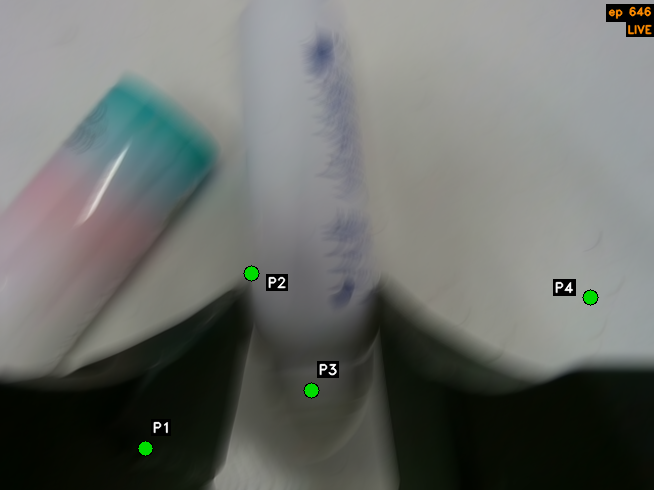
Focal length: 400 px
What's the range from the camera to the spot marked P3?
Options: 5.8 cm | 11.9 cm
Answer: 11.9 cm
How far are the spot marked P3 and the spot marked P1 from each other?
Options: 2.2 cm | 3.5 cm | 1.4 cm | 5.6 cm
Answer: 5.6 cm
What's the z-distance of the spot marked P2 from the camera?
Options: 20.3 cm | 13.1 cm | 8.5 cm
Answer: 13.1 cm
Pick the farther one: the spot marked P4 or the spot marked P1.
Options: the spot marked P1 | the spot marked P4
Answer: the spot marked P4
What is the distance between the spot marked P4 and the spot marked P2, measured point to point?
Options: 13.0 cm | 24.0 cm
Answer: 13.0 cm
